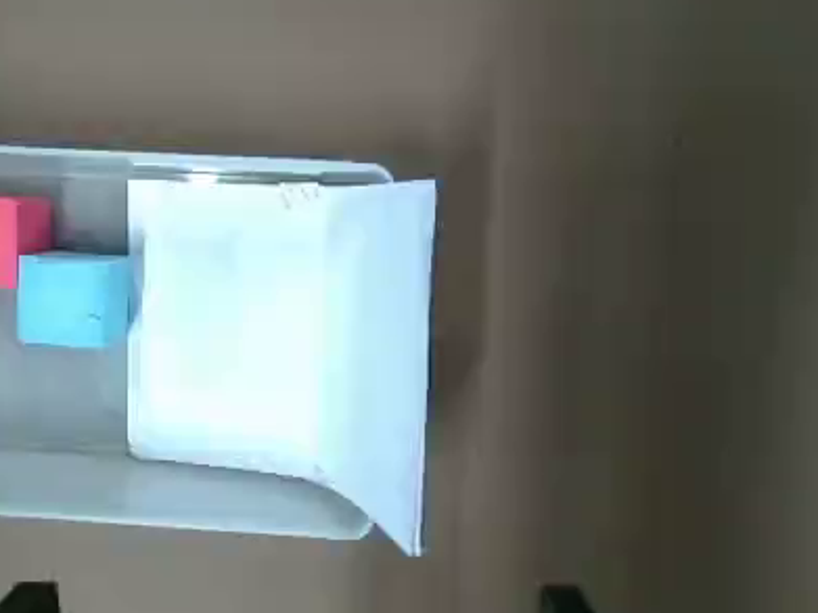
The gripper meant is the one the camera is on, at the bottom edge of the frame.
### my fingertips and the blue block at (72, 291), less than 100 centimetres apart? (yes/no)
Yes

